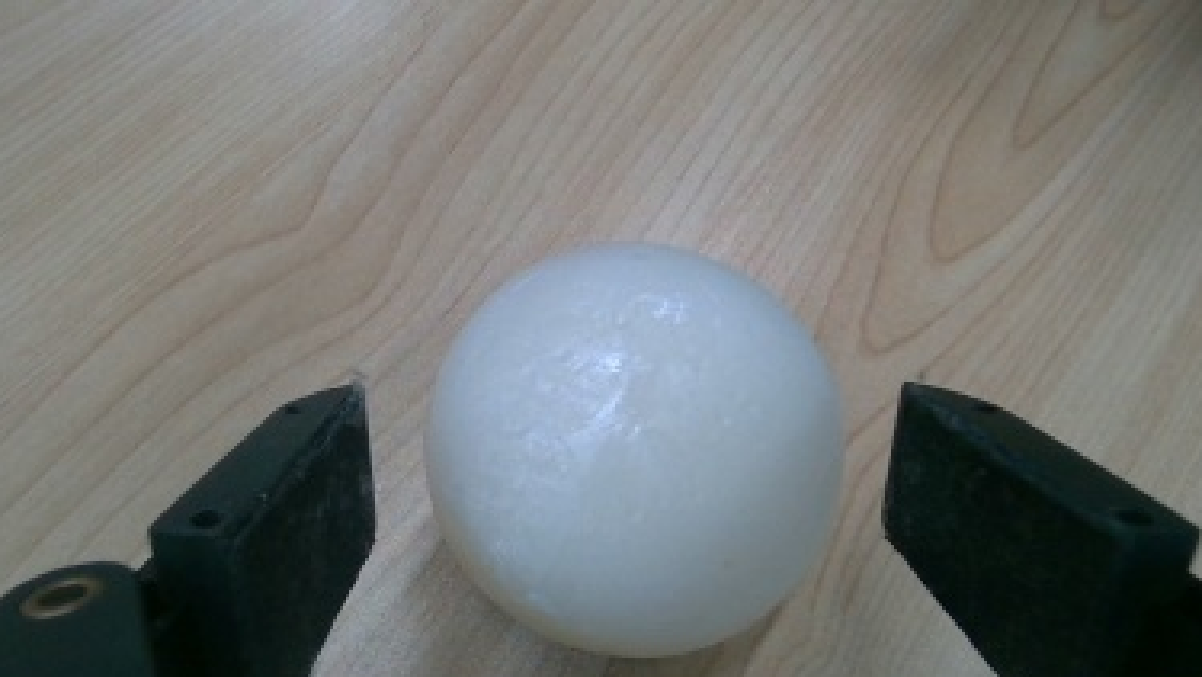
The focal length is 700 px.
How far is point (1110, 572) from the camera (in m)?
0.06
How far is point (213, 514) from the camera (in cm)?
6.6
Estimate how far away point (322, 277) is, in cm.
15.0
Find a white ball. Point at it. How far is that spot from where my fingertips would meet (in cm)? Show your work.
Where the fingertips would meet: at (621, 425), depth ≈ 11.2 cm
White ball: at (636, 441), depth ≈ 9.8 cm
Ahead = object depth - fingertip depth = 9.8 - 11.2 = -1.4 cm
Right of the fingertips ≈ 0.1 cm
Down from the fingertips ≈ 0.1 cm
Total distance = √(ahead² + right² + down²) = √((-1.4)² + 0.1² + 0.1²) = 1.4 cm
